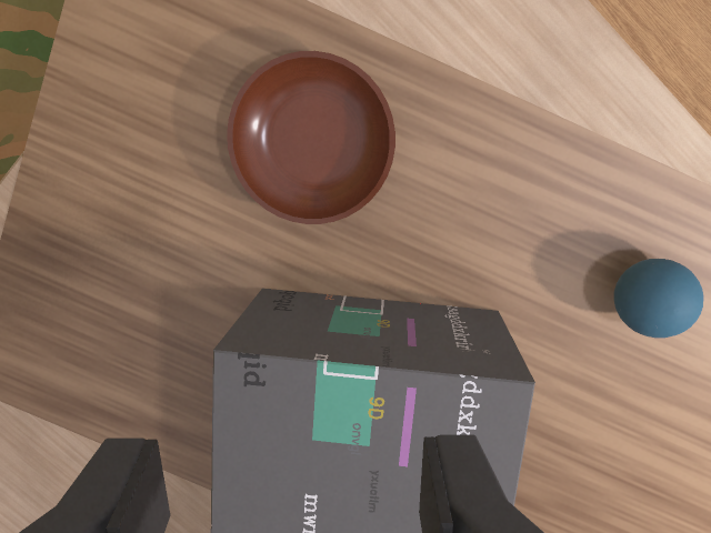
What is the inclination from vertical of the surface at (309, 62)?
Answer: Approximately 36 degrees
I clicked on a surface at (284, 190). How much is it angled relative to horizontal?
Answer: Approximately 38 degrees
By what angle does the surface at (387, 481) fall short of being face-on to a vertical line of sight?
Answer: Approximately 0 degrees
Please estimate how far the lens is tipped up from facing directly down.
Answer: Approximately 15 degrees
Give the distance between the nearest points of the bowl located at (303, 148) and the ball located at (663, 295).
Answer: Approximately 14 cm
